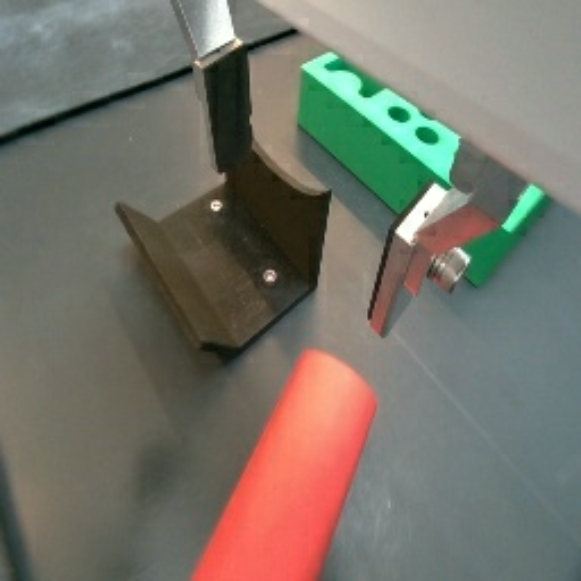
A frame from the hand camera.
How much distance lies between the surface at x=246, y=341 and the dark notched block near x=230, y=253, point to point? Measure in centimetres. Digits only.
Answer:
6.5
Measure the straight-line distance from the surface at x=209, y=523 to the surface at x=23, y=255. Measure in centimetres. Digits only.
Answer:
22.4
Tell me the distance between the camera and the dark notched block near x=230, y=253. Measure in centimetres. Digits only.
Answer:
28.9
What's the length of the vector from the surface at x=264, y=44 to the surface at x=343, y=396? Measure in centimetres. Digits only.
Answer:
41.9
